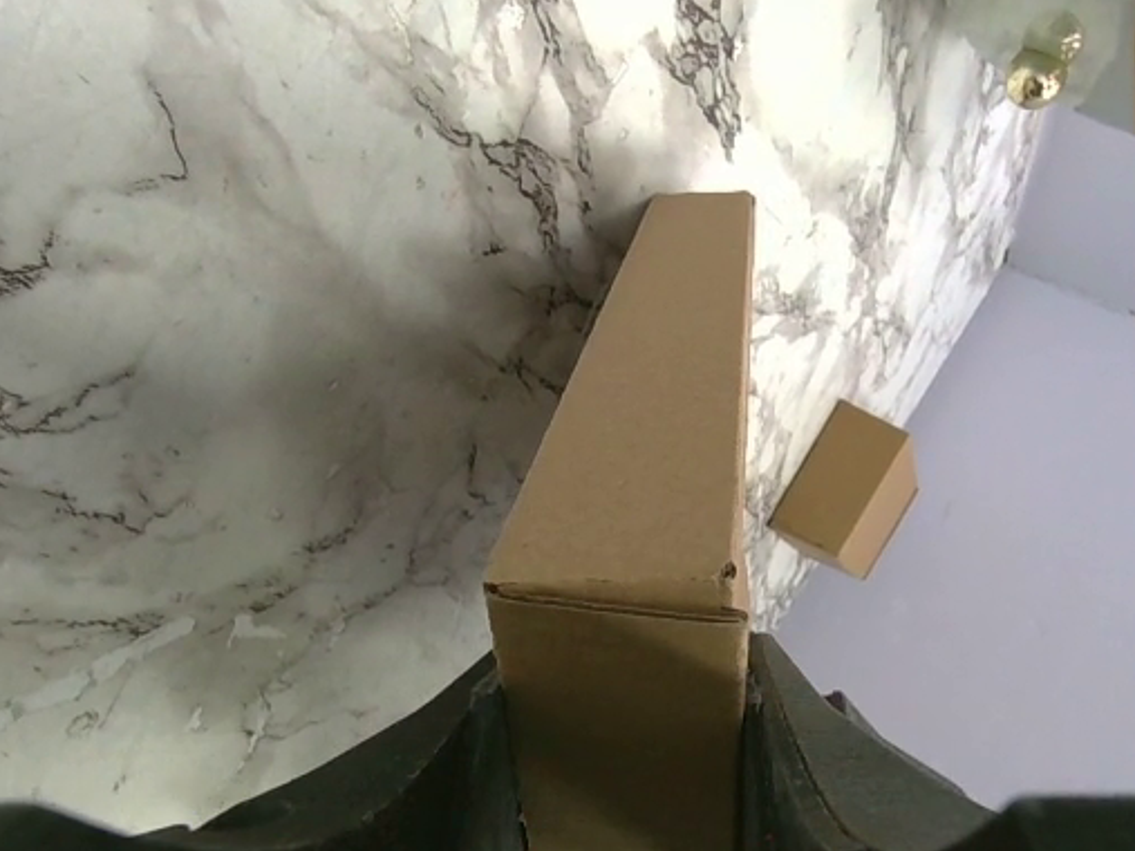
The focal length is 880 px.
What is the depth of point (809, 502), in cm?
57.3
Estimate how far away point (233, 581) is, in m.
0.201
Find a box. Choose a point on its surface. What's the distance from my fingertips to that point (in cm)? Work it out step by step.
Where the fingertips would meet: at (632, 645), depth ≈ 14.9 cm
Box: at (634, 502), depth ≈ 11.6 cm
Forward = object depth - fingertip depth = 11.6 - 14.9 = -3.3 cm
Right of the fingertips ≈ 0.2 cm
Down from the fingertips ≈ -2.3 cm
Straight-line distance = √(forward² + right² + down²) = √((-3.3)² + 0.2² + (-2.3)²) = 4.0 cm
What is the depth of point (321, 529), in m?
0.217
